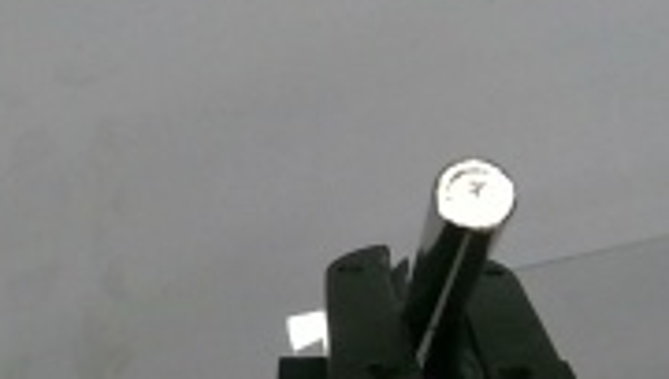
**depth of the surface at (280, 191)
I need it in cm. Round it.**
21 centimetres

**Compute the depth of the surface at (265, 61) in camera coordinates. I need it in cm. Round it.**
24 centimetres

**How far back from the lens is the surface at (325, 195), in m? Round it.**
0.21 metres

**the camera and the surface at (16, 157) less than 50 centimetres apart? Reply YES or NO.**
YES

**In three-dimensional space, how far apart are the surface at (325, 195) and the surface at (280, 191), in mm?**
12 millimetres

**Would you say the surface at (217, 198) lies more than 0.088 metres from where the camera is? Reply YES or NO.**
YES

